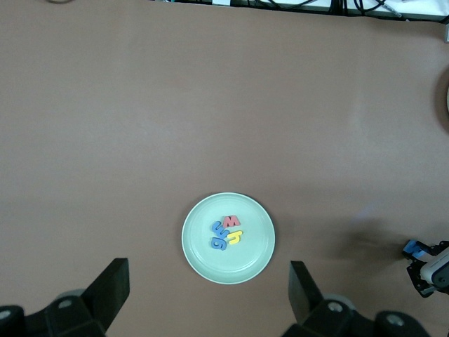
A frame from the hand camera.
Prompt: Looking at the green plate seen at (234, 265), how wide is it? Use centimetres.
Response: Best guess: 19.9 centimetres.

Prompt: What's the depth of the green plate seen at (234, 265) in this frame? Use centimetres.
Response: Its depth is about 60.1 centimetres.

